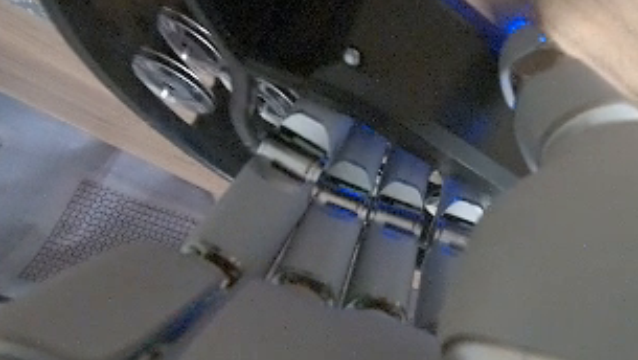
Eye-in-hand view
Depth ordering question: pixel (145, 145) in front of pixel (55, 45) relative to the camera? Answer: No
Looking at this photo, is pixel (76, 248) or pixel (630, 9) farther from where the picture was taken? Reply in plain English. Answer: Between pixel (76, 248) and pixel (630, 9), the greater distance from the camera belongs to pixel (76, 248).
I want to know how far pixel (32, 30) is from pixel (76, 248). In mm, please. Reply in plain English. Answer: The distance of pixel (32, 30) from pixel (76, 248) is about 293 millimeters.
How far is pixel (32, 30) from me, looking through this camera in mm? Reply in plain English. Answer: Along the camera's viewing axis, pixel (32, 30) is 268 millimeters out.
